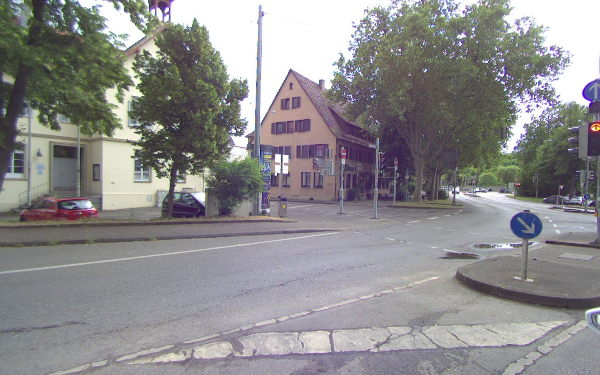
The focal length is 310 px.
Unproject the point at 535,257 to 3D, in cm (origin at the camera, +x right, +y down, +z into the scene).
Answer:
(530, 147, 698)

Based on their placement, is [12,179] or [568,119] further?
[568,119]

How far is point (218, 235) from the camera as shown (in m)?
8.73

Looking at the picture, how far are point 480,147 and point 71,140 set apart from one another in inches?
1863

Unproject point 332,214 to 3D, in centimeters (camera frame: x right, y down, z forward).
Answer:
(169, 135, 1730)

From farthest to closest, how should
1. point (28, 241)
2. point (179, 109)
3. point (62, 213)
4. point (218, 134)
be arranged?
1. point (62, 213)
2. point (218, 134)
3. point (179, 109)
4. point (28, 241)

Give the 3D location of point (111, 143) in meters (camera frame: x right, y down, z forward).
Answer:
(-12.81, -2.98, 20.65)

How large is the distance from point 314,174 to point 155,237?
31.4m

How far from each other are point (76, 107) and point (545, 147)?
244 feet

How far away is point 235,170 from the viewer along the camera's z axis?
1178cm

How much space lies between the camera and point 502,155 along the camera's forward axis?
51.0 meters

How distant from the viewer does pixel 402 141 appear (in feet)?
114

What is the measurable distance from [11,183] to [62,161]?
3.17 metres

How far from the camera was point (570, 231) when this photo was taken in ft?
35.8

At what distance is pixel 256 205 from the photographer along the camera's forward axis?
14.8m

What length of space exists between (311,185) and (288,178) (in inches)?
121

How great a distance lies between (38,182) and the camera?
65.0 feet

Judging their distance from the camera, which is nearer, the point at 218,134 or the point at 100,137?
the point at 218,134

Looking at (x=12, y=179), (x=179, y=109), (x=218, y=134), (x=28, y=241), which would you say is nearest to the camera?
(x=28, y=241)

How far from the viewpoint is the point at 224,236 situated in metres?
8.76

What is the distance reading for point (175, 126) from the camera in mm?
11718

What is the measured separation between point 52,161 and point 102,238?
18.3 metres

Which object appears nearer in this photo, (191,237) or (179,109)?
(191,237)
